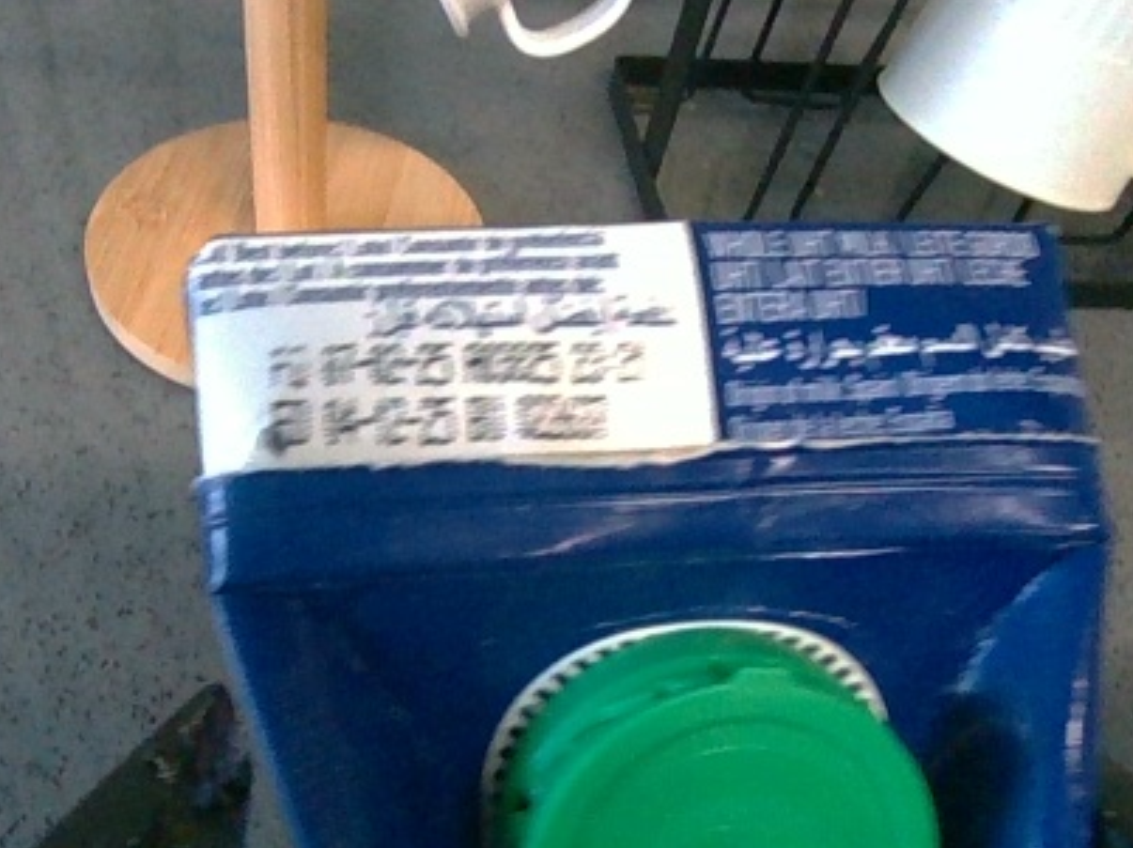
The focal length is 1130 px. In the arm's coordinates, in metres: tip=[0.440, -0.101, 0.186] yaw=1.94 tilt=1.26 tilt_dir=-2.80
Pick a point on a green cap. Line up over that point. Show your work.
Green cap: pixel (717, 835)
Where the gripper would land: (581, 702)
Error right in the picture ≈ 0.003 m
Error up in the picture ≈ -0.022 m
Picture right, in the arm's axes = (cos(yaw), sin(yaw)) = (cos(1.94), sin(1.94)) = (-0.361, 0.933)
Picture up, in the arm's axes = (-sin(yaw), cos(yaw)) = (-0.933, -0.361)
Move = error right × picture right + error up × picture up = 0.003 × (-0.361, 0.933) + (-0.022) × (-0.933, -0.361) = (0.019, 0.011) m
New position = tip + move = (0.440, -0.101) + (0.019, 0.011) = (0.459, -0.090) m
Distance to move = √(0.019² + 0.011²) = 0.022 m
Lined up already (within 0.02 m)? 0.022 ≥ 0.02, so no
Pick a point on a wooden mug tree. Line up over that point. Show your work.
Wooden mug tree: pixel (286, 167)
Where the gripper would land: (581, 702)
Error right in the picture ≈ -0.056 m
Error up in the picture ≈ 0.234 m
Picture right, in the arm's axes = (cos(yaw), sin(yaw)) = (cos(1.94), sin(1.94)) = (-0.361, 0.933)
Picture up, in the arm's axes = (-sin(yaw), cos(yaw)) = (-0.933, -0.361)
Move = error right × picture right + error up × picture up = -0.056 × (-0.361, 0.933) + 0.234 × (-0.933, -0.361) = (-0.198, -0.137) m
New position = tip + move = (0.440, -0.101) + (-0.198, -0.137) = (0.242, -0.238) m
Distance to move = √((-0.198)² + (-0.137)²) = 0.241 m
Lined up already (within 0.02 m)? 0.241 ≥ 0.02, so no
